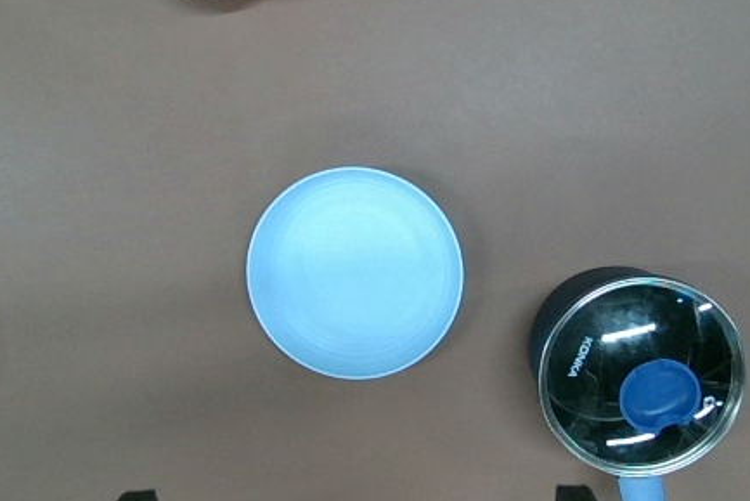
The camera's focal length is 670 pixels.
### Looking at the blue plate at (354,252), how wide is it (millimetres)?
about 198 millimeters

